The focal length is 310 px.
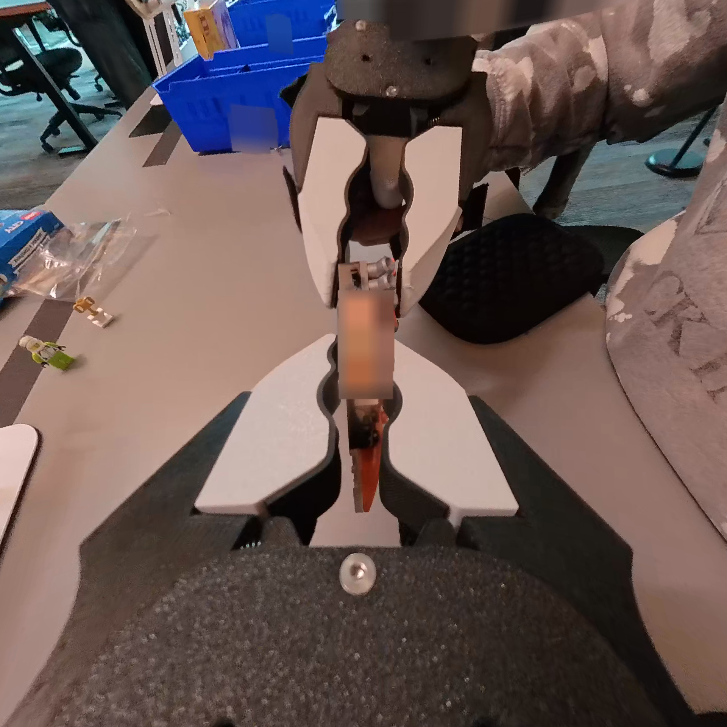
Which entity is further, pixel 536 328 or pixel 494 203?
pixel 494 203

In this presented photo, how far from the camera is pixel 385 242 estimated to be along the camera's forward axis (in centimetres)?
21.6

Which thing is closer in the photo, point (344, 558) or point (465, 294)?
point (344, 558)

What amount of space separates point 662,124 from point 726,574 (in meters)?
0.361

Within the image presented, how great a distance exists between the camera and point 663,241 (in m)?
0.264

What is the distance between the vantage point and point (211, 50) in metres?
0.698

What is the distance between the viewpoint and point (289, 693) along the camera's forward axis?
0.038 metres

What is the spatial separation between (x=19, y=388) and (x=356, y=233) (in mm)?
374

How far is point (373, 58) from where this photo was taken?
148 mm

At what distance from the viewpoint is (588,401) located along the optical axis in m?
0.243

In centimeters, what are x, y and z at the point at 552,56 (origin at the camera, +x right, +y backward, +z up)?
(14.8, -23.9, 24.0)

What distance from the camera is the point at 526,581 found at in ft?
0.159

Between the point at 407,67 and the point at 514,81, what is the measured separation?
0.458ft

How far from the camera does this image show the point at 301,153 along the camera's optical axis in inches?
5.80

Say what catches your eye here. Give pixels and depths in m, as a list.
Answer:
- black chair seat (511, 275): 0.298 m
- plastic bag (78, 251): 0.395 m
- blue box (19, 240): 0.386 m
- minifigure (47, 352): 0.299 m

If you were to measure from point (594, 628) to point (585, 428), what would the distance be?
0.228 metres

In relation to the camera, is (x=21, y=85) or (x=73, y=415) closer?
(x=73, y=415)

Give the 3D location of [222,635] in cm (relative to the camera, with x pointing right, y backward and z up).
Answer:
(-1.9, -4.2, -3.8)
